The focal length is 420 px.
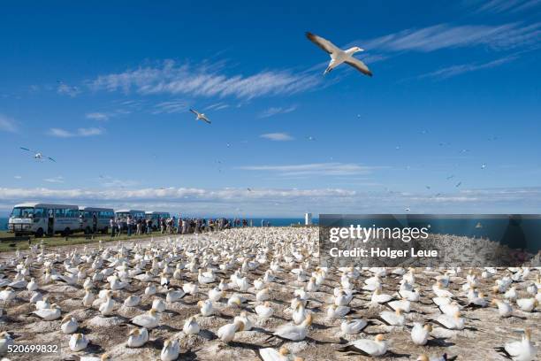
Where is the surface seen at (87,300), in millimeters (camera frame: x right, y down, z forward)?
(-5133, 3352, 11656)

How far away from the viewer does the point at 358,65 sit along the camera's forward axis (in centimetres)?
1361

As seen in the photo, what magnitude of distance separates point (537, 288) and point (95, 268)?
16.0 meters

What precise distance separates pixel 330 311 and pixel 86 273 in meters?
10.1

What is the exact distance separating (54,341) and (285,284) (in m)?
7.58

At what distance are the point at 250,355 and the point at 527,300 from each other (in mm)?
8188

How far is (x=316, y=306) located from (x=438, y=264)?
10.1 m

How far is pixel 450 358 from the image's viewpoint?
8203mm

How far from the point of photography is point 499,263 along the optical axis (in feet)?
67.3

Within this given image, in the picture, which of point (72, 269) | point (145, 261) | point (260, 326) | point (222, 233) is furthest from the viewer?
point (222, 233)

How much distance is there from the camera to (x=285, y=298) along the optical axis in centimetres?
1296

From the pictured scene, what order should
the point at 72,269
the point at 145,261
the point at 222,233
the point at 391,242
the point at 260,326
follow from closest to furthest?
the point at 260,326 → the point at 72,269 → the point at 145,261 → the point at 391,242 → the point at 222,233

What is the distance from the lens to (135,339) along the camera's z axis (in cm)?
876

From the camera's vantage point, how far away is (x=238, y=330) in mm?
9211

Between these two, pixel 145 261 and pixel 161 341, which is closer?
pixel 161 341

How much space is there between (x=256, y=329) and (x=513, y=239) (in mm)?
21680

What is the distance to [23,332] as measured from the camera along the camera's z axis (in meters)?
10.0

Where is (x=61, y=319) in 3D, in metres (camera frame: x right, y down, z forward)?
(-5.40, 3.59, 10.75)

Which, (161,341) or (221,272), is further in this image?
(221,272)

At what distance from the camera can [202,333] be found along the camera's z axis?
9.54 m

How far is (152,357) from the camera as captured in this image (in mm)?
8438

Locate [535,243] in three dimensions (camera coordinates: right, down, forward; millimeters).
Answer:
(18453, 4405, 29031)
